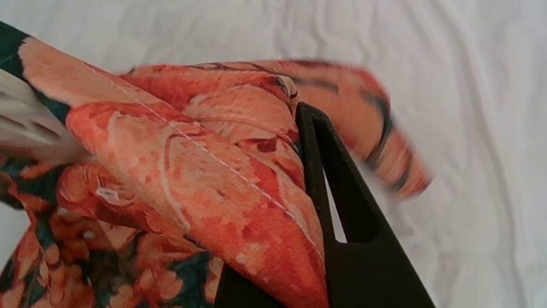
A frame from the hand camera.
From pixel (x=410, y=130), how far is pixel (x=408, y=13)? Report lengths in centimetres. Just the number.
=> 15.0
Compute the depth of pixel (x=408, y=13) in camera coordinates. Report lengths in centimetres. Just the number.
=> 50.9
From the camera, how far is pixel (x=518, y=249)? Report lengths in centimetres. Just the number.
=> 43.3
